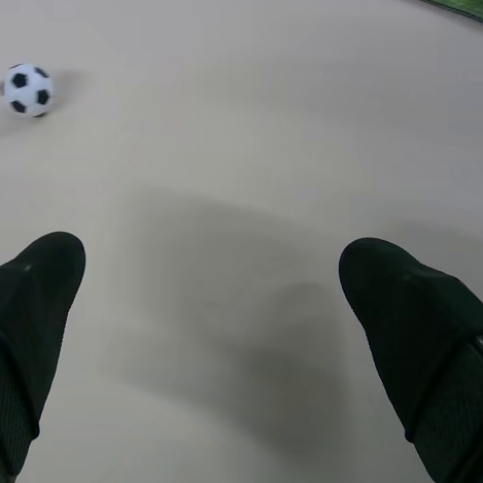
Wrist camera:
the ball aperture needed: 24 millimetres
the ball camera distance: 190 millimetres
